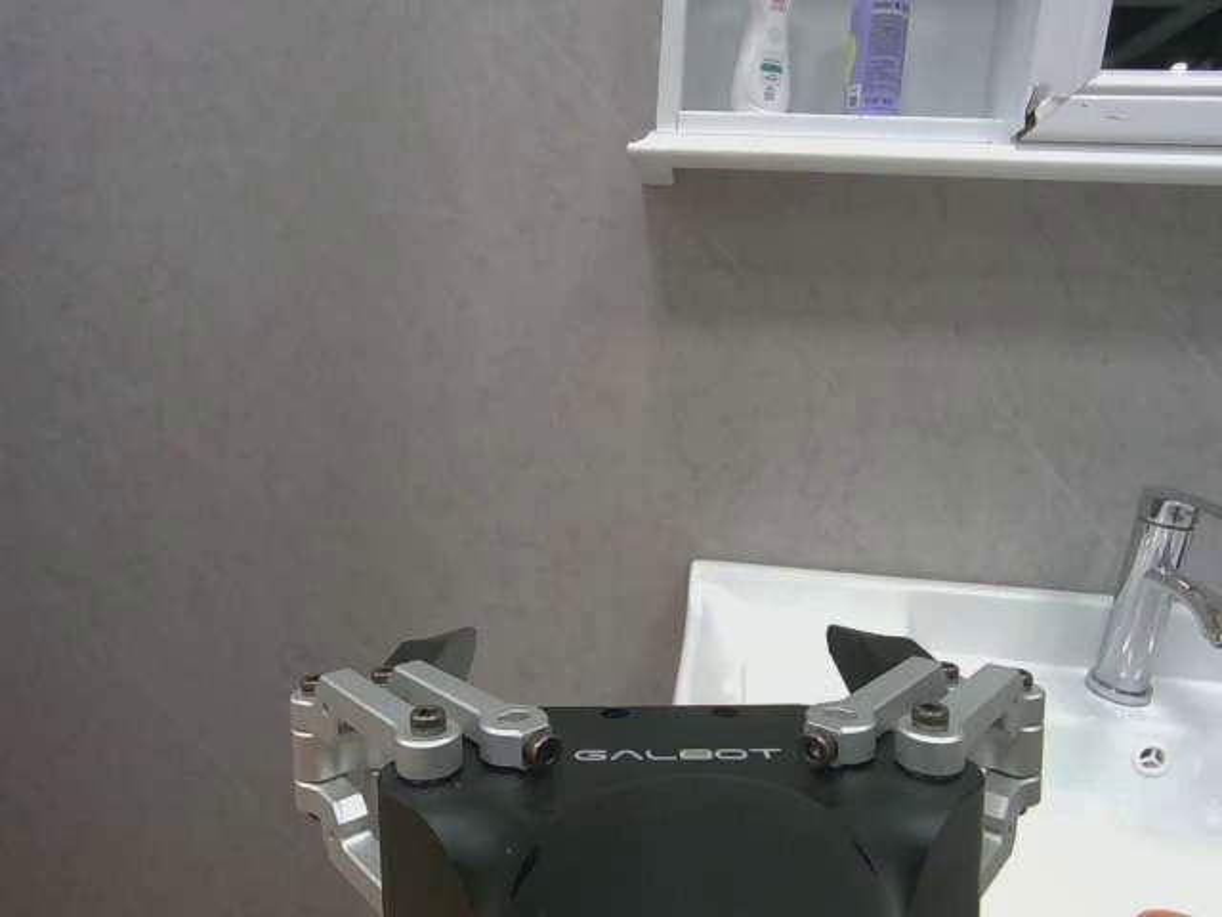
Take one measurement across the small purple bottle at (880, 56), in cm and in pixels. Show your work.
Real span ≈ 4.1 cm
Edges: (851, 54), (904, 59)
Apparent span = √((904 − 851)² + (59 − 54)²) = 53 px
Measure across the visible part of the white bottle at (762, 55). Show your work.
Real span ≈ 3.9 cm
Edges: (740, 55), (788, 56)
Apparent span = √((788 − 740)² + (56 − 55)²) = 48 px
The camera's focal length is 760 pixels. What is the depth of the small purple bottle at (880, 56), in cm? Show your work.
Distance = focal length × real span ÷ apparent span = 760 × 4.1 ÷ 53 = 58.8 cm
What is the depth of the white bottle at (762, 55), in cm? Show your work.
Distance = focal length × real span ÷ apparent span = 760 × 3.9 ÷ 48 = 61.8 cm
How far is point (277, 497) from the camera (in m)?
0.818
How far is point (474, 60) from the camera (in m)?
0.697
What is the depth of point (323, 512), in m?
0.815
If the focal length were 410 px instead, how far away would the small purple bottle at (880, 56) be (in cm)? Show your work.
Distance = focal length × real span ÷ apparent span = 410 × 4.1 ÷ 53 = 31.7 cm
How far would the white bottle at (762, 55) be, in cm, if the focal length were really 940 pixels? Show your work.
Distance = focal length × real span ÷ apparent span = 940 × 3.9 ÷ 48 = 76.4 cm
